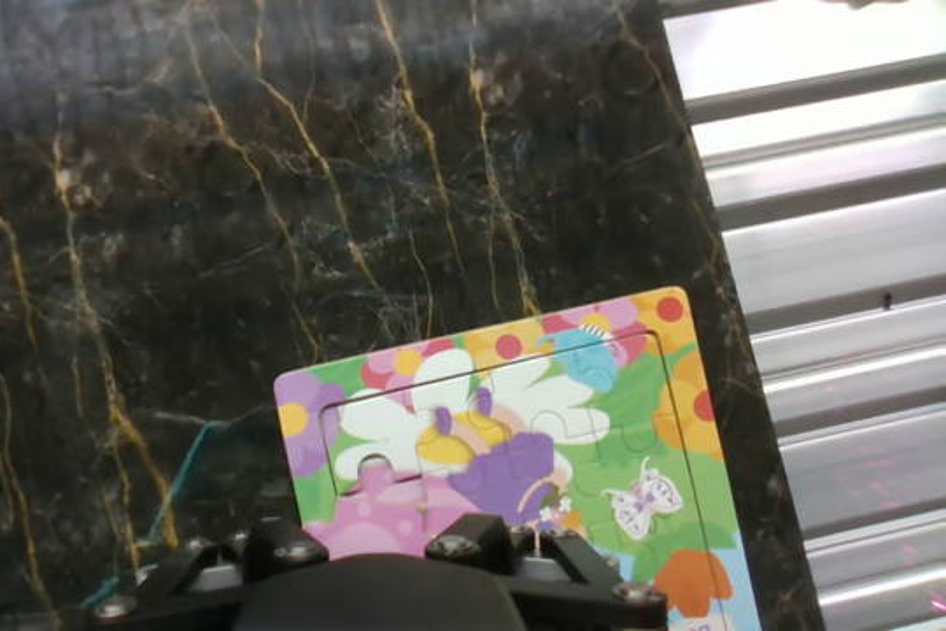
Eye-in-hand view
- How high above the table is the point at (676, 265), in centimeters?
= 0.0
